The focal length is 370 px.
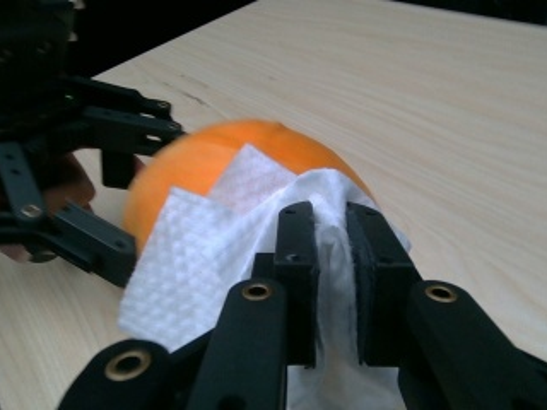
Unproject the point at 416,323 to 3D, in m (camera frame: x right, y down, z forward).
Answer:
(0.024, 0.020, 0.062)

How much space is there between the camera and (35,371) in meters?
0.226

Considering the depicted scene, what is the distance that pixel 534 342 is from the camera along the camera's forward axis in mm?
186

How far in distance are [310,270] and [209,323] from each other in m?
0.053

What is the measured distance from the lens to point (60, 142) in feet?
0.625

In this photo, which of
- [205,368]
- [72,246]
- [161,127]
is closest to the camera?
[205,368]

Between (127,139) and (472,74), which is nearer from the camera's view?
(127,139)

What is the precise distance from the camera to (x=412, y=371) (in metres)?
0.066

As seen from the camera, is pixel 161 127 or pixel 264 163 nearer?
pixel 264 163

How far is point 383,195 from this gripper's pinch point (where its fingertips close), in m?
0.178

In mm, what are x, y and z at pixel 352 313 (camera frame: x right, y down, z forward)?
(18, 24, 83)

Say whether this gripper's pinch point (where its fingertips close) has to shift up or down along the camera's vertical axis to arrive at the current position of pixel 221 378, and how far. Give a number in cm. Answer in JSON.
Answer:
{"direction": "down", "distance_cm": 1.7}

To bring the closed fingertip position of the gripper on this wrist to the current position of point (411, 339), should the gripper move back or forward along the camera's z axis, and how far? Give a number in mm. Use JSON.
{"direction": "back", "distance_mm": 45}

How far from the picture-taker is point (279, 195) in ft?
0.393

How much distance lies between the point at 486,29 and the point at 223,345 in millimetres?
510

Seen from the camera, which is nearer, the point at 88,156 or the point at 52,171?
the point at 52,171

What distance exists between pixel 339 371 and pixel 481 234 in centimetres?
19.4

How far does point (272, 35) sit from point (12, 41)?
0.404 meters

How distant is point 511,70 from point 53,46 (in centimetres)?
39.3

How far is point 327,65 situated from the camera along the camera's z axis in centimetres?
43.0

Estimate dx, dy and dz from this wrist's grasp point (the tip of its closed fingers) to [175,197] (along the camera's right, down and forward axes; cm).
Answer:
(-4.7, -0.9, 1.4)

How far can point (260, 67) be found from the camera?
45.2 centimetres

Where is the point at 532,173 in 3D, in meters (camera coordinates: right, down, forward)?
(0.192, -0.023, 0.265)

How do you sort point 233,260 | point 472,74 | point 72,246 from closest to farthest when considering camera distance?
1. point 233,260
2. point 72,246
3. point 472,74

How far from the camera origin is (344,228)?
94 millimetres

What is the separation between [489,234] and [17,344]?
1.018ft

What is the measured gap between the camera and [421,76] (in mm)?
381
